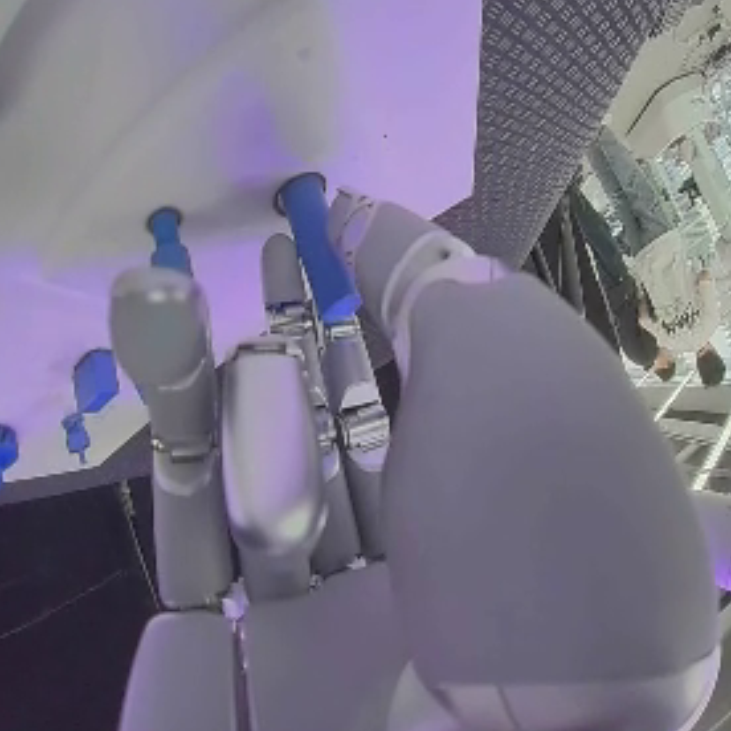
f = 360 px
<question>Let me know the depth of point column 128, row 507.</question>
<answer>Approximately 30.9 in</answer>
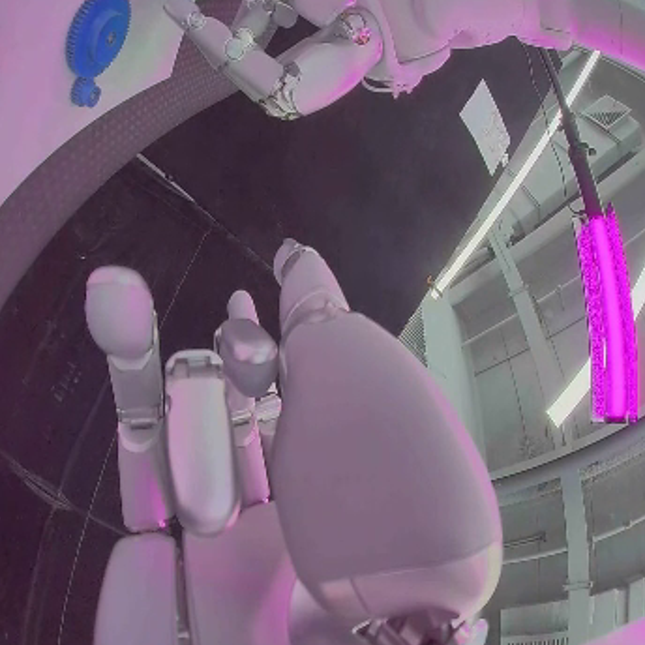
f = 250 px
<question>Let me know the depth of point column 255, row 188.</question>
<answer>Approximately 33.0 in</answer>
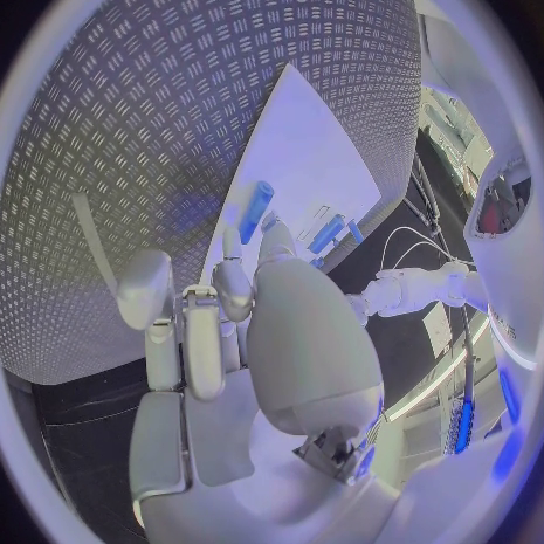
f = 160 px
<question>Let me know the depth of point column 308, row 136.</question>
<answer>Approximately 4.2 in</answer>
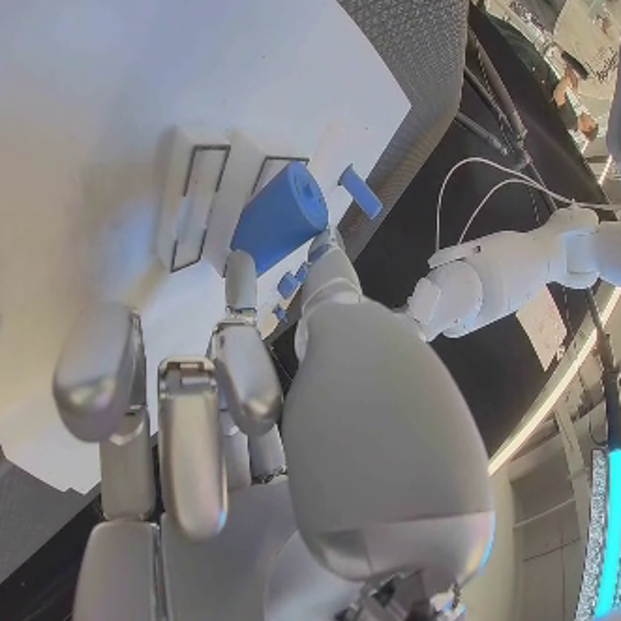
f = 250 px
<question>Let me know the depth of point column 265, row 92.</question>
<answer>Approximately 4.0 in</answer>
